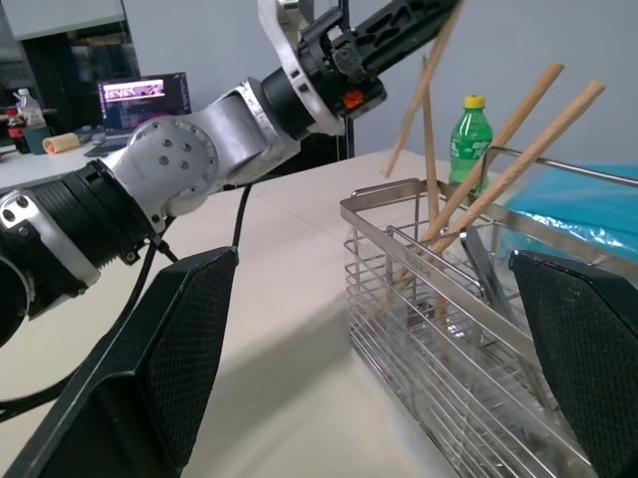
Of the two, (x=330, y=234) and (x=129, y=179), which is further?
(x=330, y=234)

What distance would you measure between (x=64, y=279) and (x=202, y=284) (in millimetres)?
165

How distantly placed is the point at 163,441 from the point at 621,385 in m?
0.07

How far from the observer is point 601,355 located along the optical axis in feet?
0.22

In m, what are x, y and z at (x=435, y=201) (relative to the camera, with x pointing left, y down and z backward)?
(-0.080, -0.024, -0.264)

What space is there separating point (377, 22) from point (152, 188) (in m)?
0.15

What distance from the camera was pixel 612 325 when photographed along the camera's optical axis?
65 mm

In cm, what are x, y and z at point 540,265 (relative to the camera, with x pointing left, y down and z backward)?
(-5.0, 0.6, -8.7)

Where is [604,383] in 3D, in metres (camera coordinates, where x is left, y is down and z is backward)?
(-0.050, 0.025, -0.067)

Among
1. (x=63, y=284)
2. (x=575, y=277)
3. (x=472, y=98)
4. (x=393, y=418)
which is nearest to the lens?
(x=575, y=277)

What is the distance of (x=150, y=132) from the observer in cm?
22.1

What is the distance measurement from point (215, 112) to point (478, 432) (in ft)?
0.81

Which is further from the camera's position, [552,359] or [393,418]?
[393,418]

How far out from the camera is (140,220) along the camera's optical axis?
220mm

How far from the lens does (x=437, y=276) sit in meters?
0.21

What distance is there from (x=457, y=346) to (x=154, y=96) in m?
1.32

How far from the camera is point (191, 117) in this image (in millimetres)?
240

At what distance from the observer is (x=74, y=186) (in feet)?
0.67

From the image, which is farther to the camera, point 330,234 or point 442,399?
point 330,234

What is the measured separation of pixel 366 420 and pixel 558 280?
239mm

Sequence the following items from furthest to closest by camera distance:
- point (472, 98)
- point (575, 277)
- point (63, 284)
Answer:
point (472, 98) > point (63, 284) > point (575, 277)

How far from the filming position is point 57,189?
20.2 centimetres

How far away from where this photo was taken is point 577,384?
7.4 centimetres
